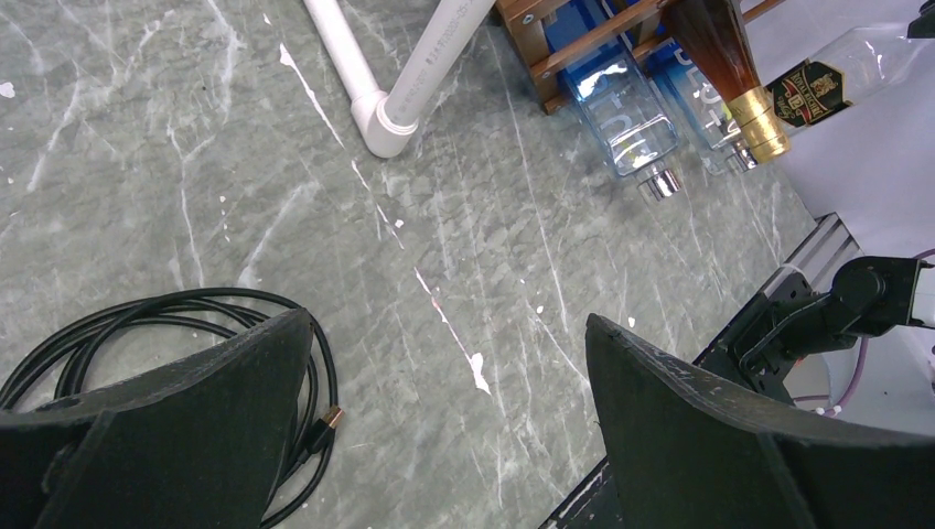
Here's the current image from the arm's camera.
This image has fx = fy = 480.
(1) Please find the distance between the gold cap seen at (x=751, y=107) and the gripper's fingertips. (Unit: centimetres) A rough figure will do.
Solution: 40 cm
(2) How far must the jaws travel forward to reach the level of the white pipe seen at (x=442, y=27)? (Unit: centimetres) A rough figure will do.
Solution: 20 cm
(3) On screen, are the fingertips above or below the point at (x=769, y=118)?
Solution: Below
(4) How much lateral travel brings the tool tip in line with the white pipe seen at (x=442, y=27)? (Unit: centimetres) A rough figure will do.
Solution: Left: 1 cm
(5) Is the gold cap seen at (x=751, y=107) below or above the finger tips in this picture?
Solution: Above
